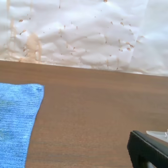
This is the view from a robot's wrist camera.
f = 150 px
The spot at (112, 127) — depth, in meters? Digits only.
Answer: 0.363
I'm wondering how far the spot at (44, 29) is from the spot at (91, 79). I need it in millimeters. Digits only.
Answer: 256
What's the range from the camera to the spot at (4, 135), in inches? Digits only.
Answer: 10.8
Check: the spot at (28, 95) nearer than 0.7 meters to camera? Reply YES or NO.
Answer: YES
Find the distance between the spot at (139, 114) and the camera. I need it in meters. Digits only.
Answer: 0.429
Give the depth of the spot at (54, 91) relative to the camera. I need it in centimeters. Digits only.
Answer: 44.4
